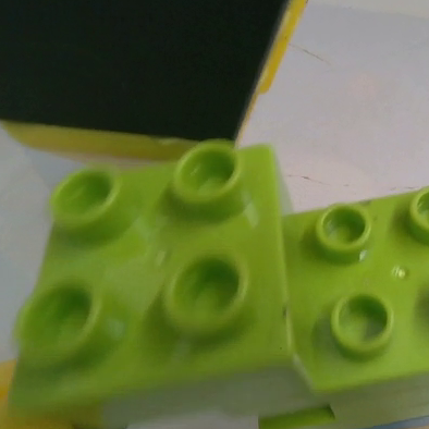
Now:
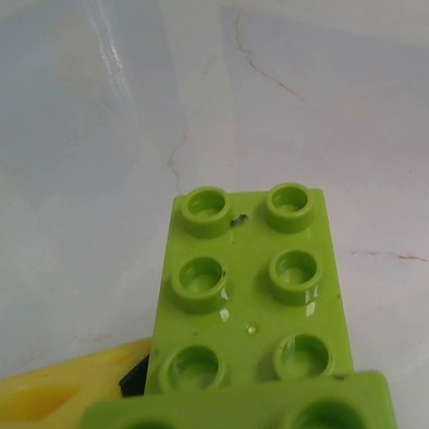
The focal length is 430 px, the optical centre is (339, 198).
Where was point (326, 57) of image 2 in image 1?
[344, 25]
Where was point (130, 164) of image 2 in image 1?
hidden
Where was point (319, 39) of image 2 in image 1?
[336, 10]
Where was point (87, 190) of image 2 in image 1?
hidden
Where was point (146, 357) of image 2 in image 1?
on the gripper
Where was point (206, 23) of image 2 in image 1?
hidden
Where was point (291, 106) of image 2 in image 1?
[318, 70]
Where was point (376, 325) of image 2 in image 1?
hidden
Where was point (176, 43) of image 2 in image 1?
hidden
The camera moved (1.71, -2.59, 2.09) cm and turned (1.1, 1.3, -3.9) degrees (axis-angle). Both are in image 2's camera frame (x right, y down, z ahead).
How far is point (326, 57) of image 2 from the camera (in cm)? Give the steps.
Same point in image 1: (344, 25)
Lens distortion: small
Without the rotation = (344, 25) rotated by (-1.1, -1.3, 3.9) degrees = (346, 35)
Disparity in y = 35 - 57 = -22 px
Pixels from centre = 35 - 198 = -163 px
Depth = (focal length · move down - pixels from centre · move ahead) / disparity = (430 · (-2.59) - (-163) · 2.09) / (-22) = (-1113.7 - (-340.67)) / (-22) = -773.03 / (-22) = 35.1 cm
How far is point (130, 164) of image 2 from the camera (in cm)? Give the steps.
Same point in image 1: hidden, so can't triangulate
Depth ≈ 24.4 cm
